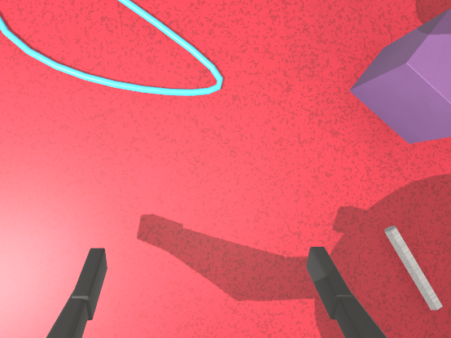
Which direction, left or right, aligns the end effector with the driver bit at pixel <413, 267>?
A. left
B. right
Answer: B.
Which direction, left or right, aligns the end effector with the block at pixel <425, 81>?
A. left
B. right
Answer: B.
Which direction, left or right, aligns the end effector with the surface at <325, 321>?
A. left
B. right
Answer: B.
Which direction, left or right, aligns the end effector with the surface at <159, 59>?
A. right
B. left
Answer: B.
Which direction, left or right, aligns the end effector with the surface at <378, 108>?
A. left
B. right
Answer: B.
